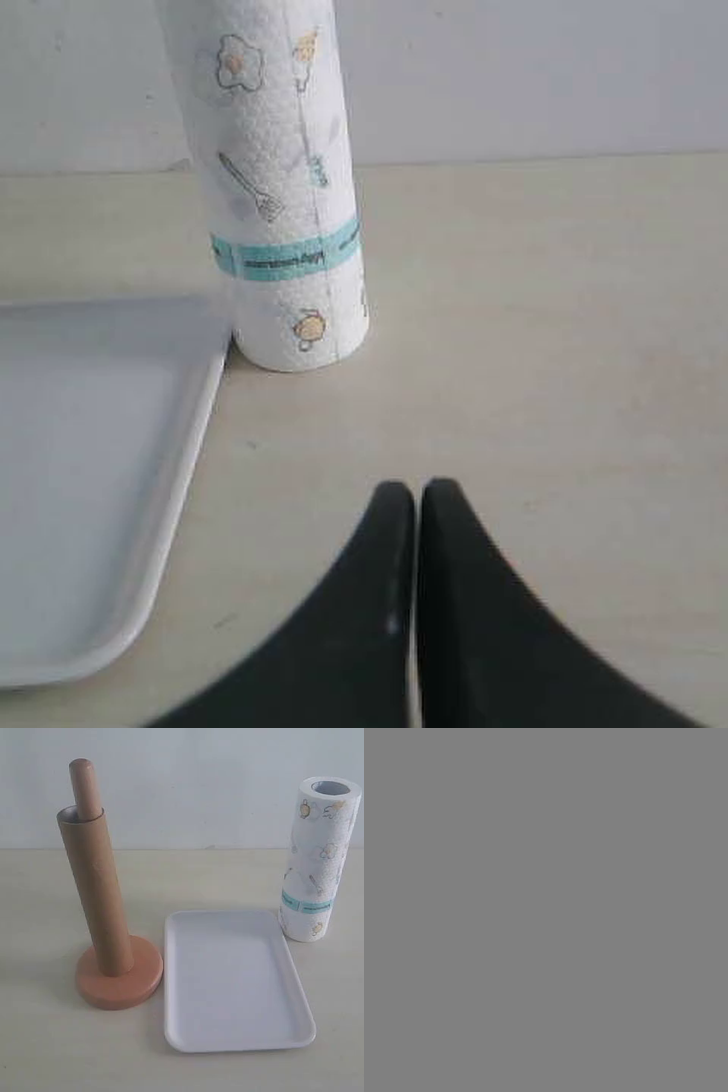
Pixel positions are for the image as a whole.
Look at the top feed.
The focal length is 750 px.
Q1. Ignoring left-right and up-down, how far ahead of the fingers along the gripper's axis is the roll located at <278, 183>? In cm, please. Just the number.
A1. 26.5

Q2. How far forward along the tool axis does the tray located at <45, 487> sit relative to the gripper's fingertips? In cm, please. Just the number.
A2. 21.0

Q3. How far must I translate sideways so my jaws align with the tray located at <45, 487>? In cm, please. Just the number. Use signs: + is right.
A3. -17.6

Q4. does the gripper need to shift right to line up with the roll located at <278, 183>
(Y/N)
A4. N

